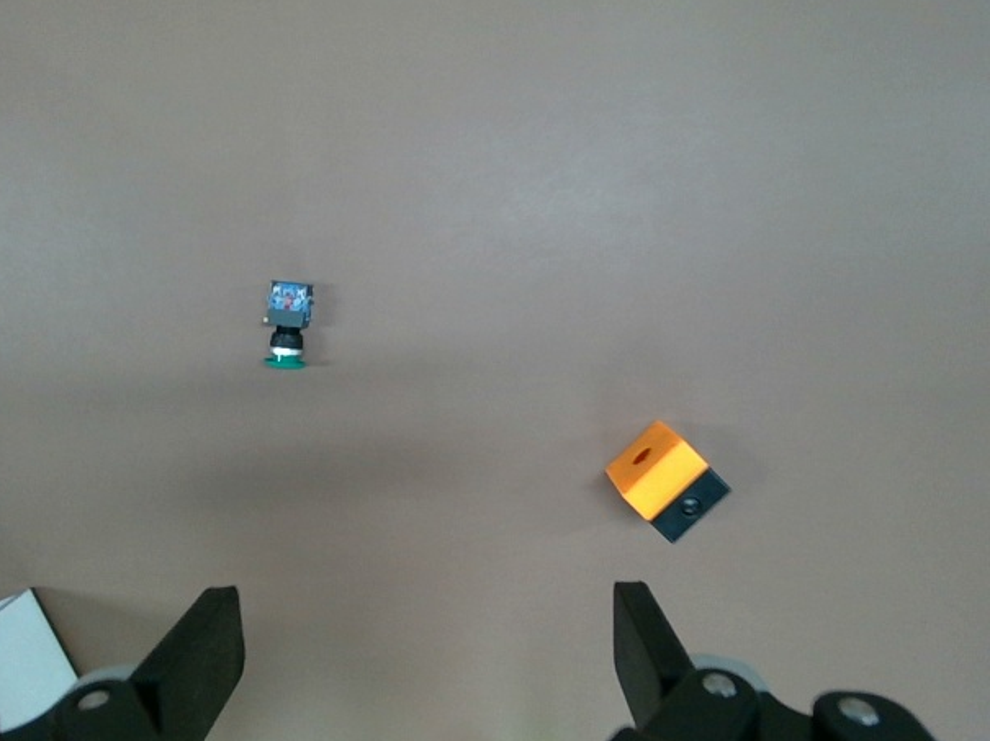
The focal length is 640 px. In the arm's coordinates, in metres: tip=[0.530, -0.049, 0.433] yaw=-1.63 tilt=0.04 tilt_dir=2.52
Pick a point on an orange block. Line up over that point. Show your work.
Orange block: pixel (657, 467)
Spot straight below the gripper: (463, 358)
Offset right in the picture ~ 0.166 m
Offset up in the picture ~ -0.087 m
Picture right, in the arm's axes = (cos(yaw), sin(yaw)) = (cos(-1.63), sin(-1.63)) = (-0.059, -0.998)
Picture up, in the arm's axes = (-sin(yaw), cos(yaw)) = (0.998, -0.059)
Move = offset right * picture right + offset up * picture up = 0.166 * (-0.059, -0.998) + (-0.087) * (0.998, -0.059) = (-0.097, -0.161) m
New position = tip + move = (0.530, -0.049) + (-0.097, -0.161) = (0.433, -0.210) m
Distance to move = sqrt((-0.097)**2 + (-0.161)**2) = 0.188 m
Lined up to begin with (within 0.02 m)? 0.188 >= 0.02, so no
